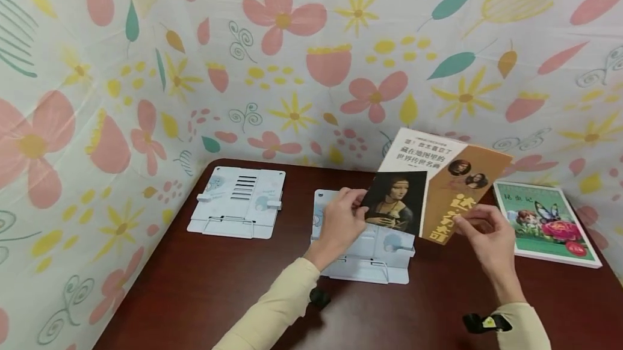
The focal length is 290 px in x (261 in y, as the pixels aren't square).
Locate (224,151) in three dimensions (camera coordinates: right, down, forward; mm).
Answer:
(-265, -81, 868)

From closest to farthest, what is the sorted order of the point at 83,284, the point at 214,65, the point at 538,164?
the point at 83,284, the point at 214,65, the point at 538,164

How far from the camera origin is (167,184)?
0.607m

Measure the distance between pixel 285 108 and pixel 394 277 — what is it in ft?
1.568

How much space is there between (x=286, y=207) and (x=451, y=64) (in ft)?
1.674

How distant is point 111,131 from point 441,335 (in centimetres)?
67.6

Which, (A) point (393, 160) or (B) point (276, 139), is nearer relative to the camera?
(A) point (393, 160)

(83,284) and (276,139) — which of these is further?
(276,139)

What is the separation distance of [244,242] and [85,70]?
0.481 m

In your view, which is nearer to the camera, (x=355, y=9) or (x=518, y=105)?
(x=355, y=9)

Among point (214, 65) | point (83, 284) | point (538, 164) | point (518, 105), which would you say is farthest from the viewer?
point (538, 164)

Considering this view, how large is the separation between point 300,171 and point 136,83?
47.8cm

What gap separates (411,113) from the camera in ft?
2.083

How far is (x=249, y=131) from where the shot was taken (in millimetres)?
762

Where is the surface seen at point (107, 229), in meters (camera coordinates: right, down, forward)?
(-0.311, 0.092, 0.441)

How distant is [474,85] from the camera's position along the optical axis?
53.0 centimetres

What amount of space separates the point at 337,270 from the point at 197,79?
571 millimetres

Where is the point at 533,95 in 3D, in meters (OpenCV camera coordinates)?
(0.399, -0.159, 0.507)

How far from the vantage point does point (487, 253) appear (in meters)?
0.471

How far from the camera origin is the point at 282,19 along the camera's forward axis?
1.599 feet

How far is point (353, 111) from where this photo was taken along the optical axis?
642mm

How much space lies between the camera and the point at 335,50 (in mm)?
515

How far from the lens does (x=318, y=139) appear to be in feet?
2.420
